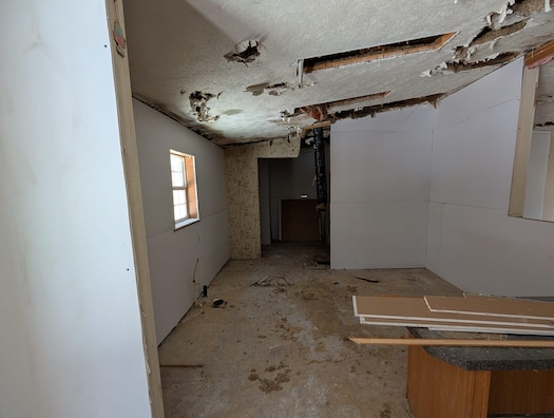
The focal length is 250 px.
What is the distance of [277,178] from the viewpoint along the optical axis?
6.47m

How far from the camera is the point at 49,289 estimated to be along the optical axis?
0.95m

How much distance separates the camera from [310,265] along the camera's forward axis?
179 inches

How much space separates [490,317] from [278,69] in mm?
1949

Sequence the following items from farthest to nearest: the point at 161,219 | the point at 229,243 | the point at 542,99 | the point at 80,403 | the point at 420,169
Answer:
the point at 229,243
the point at 420,169
the point at 542,99
the point at 161,219
the point at 80,403

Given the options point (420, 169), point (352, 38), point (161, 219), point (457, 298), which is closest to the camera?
point (457, 298)

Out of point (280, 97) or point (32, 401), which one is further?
point (280, 97)

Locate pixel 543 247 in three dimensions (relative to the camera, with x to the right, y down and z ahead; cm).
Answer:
(234, 34, 209)

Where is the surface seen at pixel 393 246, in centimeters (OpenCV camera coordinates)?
(199, 66, 417)

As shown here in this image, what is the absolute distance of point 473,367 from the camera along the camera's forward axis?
0.88m

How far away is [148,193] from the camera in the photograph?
2.21m

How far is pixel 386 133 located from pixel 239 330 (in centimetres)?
361

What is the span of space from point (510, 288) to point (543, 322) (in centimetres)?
184

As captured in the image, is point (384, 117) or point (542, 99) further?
point (384, 117)

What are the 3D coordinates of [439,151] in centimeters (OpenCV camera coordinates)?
(245, -85, 373)

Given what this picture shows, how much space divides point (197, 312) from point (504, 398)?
9.09 feet

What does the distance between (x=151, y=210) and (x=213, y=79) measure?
1201mm

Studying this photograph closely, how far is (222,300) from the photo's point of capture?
322cm

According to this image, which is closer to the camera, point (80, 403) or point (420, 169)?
point (80, 403)

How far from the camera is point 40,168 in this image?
0.91 m

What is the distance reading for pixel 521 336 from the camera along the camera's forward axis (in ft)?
3.31

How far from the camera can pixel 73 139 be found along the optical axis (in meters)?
0.89

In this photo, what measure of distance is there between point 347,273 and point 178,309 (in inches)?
102
